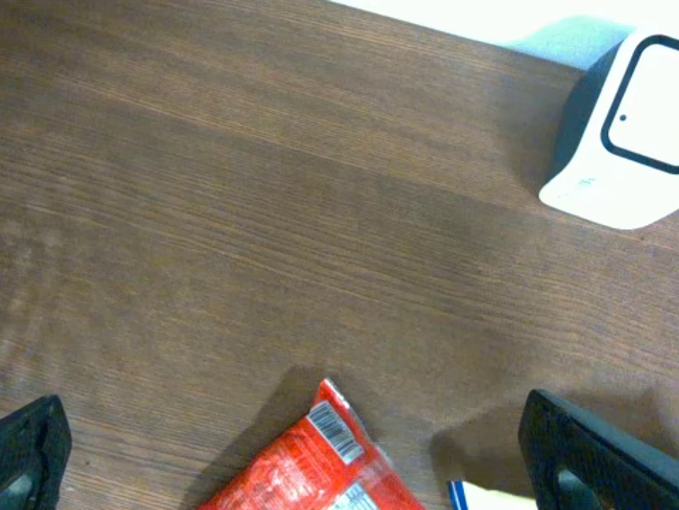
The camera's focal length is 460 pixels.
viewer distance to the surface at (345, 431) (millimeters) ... 315
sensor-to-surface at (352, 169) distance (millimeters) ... 390
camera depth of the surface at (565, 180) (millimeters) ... 369
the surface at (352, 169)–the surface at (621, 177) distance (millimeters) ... 199
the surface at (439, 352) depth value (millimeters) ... 369
